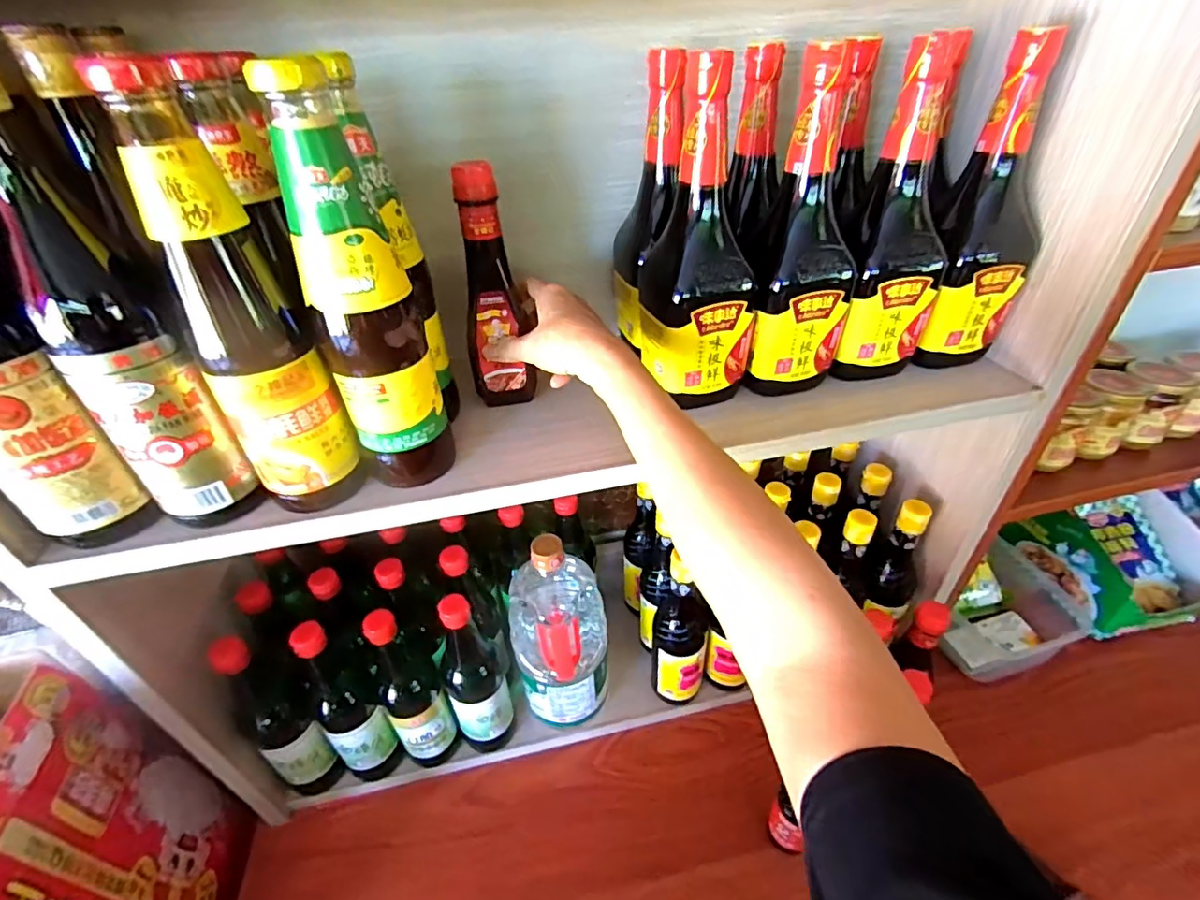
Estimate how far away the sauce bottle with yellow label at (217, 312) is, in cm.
33.5
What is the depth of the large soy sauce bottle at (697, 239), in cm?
43.6
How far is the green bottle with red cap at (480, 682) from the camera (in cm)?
62.2
